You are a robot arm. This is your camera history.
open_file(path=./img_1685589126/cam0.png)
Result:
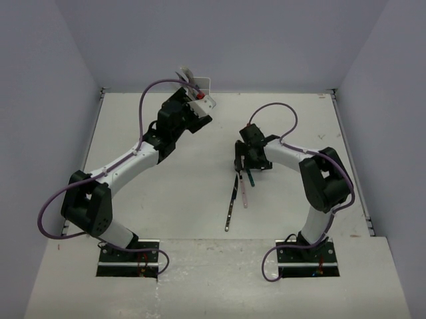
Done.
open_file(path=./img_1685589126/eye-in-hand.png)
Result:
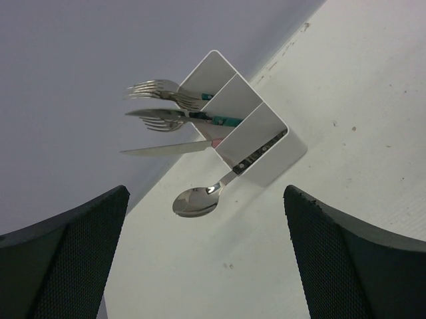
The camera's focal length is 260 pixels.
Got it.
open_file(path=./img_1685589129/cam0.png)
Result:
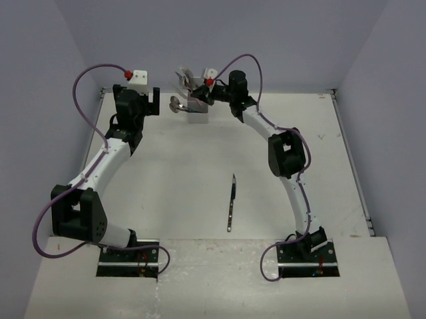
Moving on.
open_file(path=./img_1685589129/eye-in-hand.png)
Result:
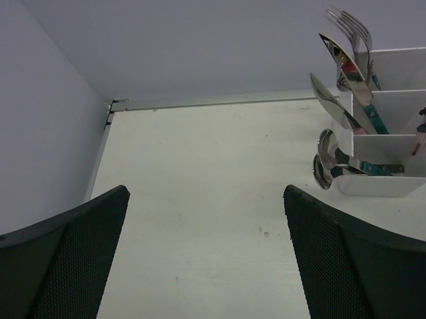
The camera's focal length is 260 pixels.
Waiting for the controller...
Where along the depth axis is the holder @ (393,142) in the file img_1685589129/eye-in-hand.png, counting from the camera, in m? 0.326 metres
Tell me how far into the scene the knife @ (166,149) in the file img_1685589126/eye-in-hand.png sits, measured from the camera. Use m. 0.331 metres
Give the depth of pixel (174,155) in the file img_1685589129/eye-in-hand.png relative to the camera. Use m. 0.468 metres
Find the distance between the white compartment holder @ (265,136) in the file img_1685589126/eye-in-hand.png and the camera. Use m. 0.383 metres
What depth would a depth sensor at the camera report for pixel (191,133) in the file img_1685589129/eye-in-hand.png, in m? 0.483 metres
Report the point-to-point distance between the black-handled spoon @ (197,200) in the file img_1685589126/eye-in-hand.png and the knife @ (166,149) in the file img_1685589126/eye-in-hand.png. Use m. 0.078 metres
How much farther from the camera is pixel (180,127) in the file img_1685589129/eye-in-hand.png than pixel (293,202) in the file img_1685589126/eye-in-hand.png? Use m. 0.362 metres
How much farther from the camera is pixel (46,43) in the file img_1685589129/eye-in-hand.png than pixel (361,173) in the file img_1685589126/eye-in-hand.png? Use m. 0.111 metres
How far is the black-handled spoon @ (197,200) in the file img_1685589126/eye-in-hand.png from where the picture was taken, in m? 0.302 metres
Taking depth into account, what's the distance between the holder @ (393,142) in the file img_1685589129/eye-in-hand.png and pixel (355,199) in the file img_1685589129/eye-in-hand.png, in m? 0.096 metres
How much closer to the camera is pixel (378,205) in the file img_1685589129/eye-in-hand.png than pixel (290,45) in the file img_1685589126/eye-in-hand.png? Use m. 0.086 metres
